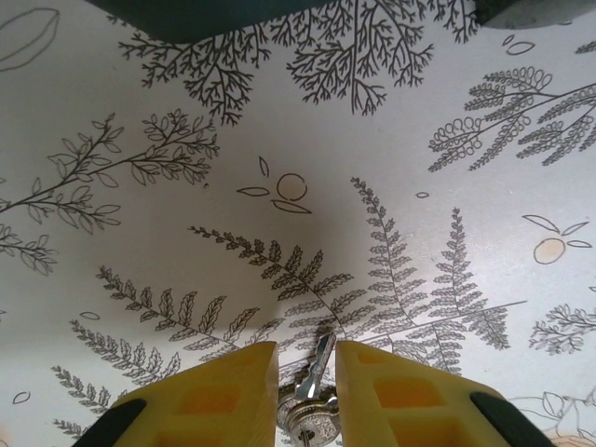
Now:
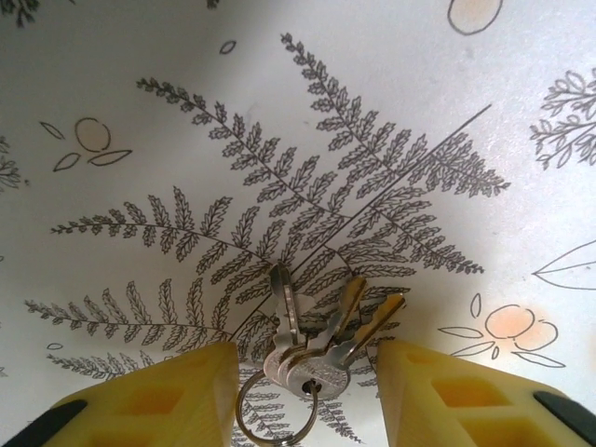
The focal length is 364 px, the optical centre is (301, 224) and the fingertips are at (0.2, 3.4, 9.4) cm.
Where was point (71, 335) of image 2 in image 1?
[119, 313]
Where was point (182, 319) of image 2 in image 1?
[239, 342]
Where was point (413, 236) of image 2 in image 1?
[443, 353]
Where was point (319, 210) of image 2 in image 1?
[401, 312]
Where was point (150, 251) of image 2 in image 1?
[261, 282]
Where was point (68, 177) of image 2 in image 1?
[244, 201]
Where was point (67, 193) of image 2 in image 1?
[232, 210]
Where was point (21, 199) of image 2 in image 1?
[188, 193]
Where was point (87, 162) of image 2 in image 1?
[270, 200]
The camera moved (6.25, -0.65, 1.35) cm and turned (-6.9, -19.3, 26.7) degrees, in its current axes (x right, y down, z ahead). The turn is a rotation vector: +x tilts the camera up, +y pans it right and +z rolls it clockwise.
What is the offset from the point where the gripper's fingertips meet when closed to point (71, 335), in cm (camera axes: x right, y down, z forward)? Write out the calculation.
In image 1: (119, 313)
Lens distortion: small
With the camera's turn undone = (119, 313) rotated by (6.9, 19.3, -26.7) degrees = (296, 301)
Shift in x = 296 − 71 = 225 px
Pixels from centre = 296 − 301 = -5 px
Depth = (focal length × move right − pixels from centre × move ahead) / shift = (364 × 6.25 − (-5) × 1.35) / 225 = (2275 − (-6.75)) / 225 = 2281.75 / 225 = 10.1 cm
Right of the camera = (x − centre x) × depth / focal length = (71 − 301) × 10.1 / 364 = -6.4 cm
Down from the camera = (y − centre y) × depth / focal length = (335 − 224) × 10.1 / 364 = 3.1 cm
From the fingertips = (right, down, depth) − fingertips = (-6.4, 3.1, 10.1) − (0.2, 3.4, 9.4) = (-6.6, -0.3, 0.7) cm
Would closing now pinch that exact spot? no
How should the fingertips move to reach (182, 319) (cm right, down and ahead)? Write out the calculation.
In image 1: (239, 342)
Lens distortion: small
With the camera's turn undone = (239, 342) rotated by (6.9, 19.3, -26.7) degrees = (408, 285)
Shift in x = 408 − 182 = 226 px
Pixels from centre = 408 − 301 = 107 px
Depth = (focal length × move right − pixels from centre × move ahead) / shift = (364 × 6.25 − 107 × 1.35) / 226 = (2275 − 144.45) / 226 = 2130.55 / 226 = 9.4 cm
Right of the camera = (x − centre x) × depth / focal length = (182 − 301) × 9.4 / 364 = -3.1 cm
Down from the camera = (y − centre y) × depth / focal length = (319 − 224) × 9.4 / 364 = 2.5 cm
From the fingertips = (right, down, depth) − fingertips = (-3.1, 2.5, 9.4) − (0.2, 3.4, 9.4) = (-3.3, -0.9, 0.0) cm
Would closing now pinch that exact spot? maybe
